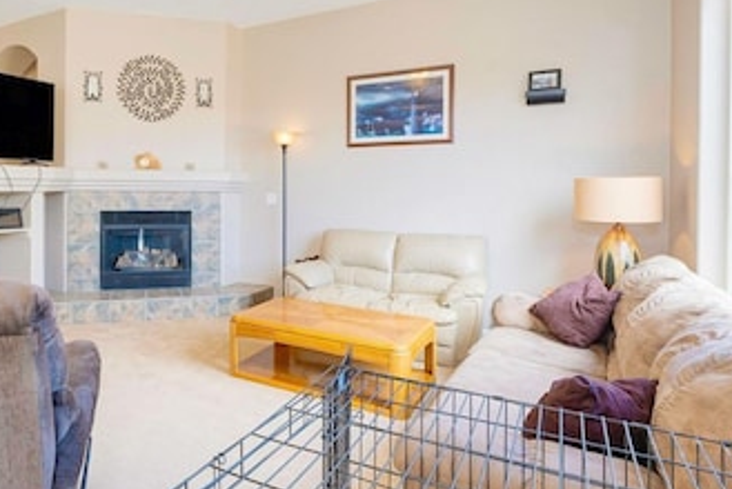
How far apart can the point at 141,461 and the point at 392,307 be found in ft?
6.42

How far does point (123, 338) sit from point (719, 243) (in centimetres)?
363

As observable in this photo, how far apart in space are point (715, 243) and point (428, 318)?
1.45 m

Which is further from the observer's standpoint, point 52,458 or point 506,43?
point 506,43

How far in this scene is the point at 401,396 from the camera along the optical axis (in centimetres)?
258

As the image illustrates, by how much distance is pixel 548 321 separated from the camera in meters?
2.95

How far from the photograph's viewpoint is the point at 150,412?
2.52 meters

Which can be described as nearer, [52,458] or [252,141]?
[52,458]

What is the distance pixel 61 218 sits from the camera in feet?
13.4

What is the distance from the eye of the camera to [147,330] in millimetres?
3886

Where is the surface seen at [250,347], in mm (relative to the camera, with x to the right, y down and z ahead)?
(-873, 720, 3655)

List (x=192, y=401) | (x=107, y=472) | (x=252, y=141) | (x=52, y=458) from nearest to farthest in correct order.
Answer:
(x=52, y=458)
(x=107, y=472)
(x=192, y=401)
(x=252, y=141)

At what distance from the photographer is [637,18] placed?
3673 mm

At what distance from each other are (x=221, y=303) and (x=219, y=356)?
1.08 meters

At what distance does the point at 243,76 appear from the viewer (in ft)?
15.8

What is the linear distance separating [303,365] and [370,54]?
104 inches

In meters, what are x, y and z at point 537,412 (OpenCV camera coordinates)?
(0.40, 0.41, 1.47)

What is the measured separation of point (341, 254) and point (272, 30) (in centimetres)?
226

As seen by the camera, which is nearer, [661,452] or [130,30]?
[661,452]

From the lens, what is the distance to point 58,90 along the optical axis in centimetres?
403

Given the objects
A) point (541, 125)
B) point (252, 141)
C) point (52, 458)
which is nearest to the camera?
point (52, 458)

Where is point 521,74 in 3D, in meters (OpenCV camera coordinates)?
(1.08, -1.29, 3.97)

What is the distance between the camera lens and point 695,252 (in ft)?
9.90
